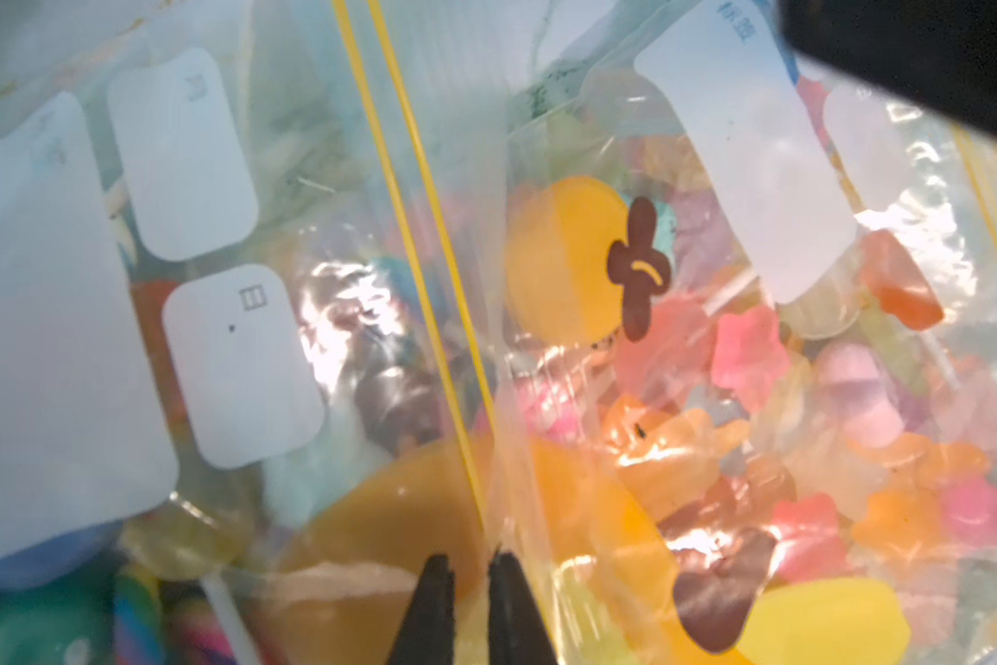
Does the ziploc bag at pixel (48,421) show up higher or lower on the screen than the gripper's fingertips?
Higher.
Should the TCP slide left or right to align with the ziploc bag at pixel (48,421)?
Left.
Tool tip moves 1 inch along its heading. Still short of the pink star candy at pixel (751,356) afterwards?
Yes.
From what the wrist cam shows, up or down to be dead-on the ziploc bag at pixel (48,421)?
Up.
